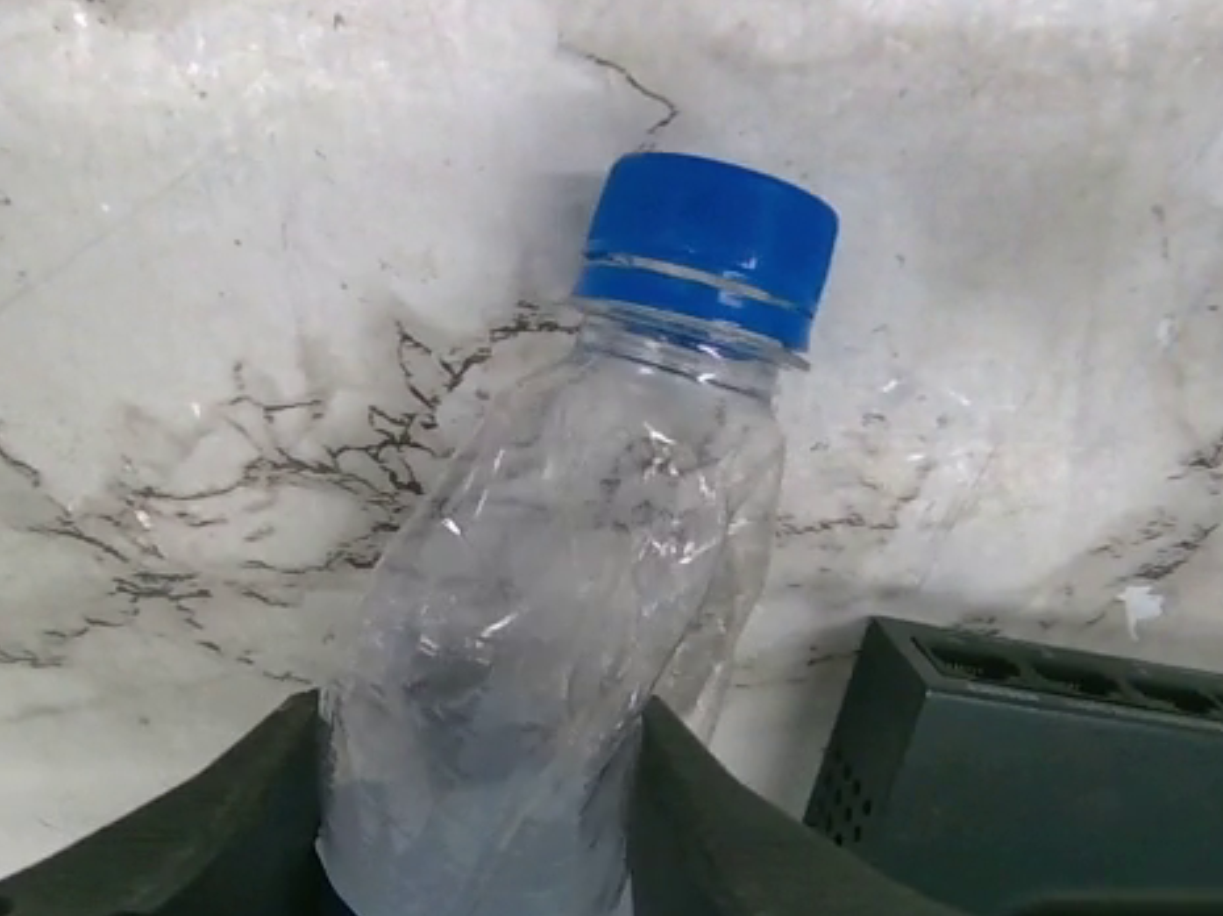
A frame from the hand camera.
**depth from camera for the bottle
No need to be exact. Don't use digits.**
five inches

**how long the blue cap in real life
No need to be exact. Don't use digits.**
one inch

